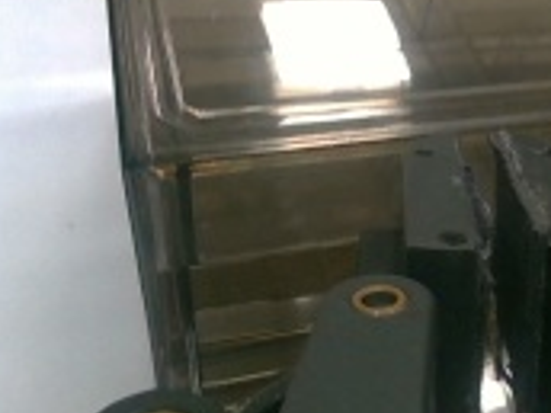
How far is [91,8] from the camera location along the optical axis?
313mm

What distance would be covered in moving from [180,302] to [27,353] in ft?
0.268

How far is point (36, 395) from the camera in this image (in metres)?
0.201

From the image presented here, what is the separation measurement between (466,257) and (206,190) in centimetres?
5.8

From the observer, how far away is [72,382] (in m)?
0.204

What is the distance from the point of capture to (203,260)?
5.46 inches

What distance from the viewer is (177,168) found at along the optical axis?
0.118 metres

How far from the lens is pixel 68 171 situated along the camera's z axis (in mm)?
252

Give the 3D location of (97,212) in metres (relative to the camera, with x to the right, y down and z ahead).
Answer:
(-0.056, 0.002, 0.241)

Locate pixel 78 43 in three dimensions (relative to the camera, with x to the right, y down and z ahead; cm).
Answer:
(-7.7, -6.6, 29.7)

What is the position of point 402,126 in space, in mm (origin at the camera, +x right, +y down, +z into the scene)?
(23, -14, 122)

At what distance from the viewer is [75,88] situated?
280 mm

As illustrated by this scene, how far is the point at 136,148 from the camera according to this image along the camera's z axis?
0.117 metres

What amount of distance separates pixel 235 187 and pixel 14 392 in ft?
0.365

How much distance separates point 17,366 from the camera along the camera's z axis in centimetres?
20.7
